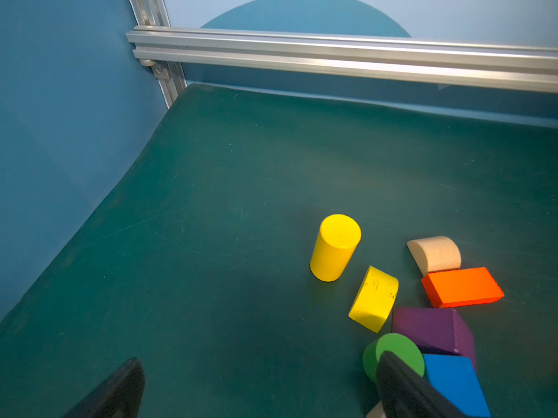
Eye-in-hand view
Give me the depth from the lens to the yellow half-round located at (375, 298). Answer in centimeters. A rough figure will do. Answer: 19cm
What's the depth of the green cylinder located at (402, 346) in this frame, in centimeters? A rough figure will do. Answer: 16cm
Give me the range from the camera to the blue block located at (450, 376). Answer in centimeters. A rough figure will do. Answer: 15cm
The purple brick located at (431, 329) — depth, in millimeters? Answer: 173mm
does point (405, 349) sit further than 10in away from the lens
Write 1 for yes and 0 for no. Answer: 0
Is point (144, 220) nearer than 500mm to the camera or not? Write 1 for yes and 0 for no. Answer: 1
